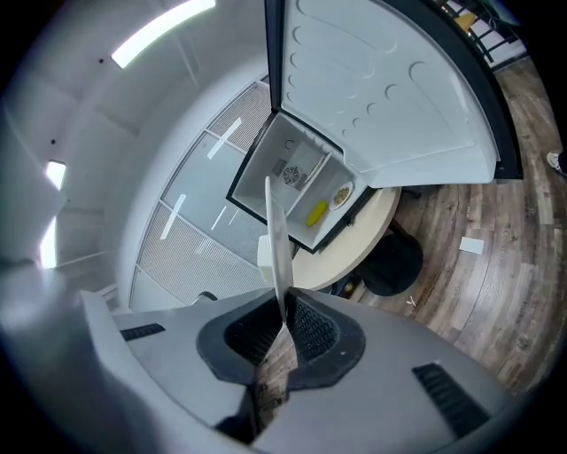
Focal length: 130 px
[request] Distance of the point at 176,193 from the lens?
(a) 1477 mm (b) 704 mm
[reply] (a) 1477 mm
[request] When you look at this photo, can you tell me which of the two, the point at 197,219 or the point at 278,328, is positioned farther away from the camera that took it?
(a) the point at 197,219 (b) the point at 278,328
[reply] (a) the point at 197,219
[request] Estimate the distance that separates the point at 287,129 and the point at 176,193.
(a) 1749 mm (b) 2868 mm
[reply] (a) 1749 mm
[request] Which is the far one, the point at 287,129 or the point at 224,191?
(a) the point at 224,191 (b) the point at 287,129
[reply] (a) the point at 224,191
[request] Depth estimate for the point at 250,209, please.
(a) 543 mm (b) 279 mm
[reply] (a) 543 mm
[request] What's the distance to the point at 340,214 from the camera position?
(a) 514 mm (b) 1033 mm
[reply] (a) 514 mm
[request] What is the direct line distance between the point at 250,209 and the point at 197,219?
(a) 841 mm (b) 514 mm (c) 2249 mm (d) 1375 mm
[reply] (d) 1375 mm
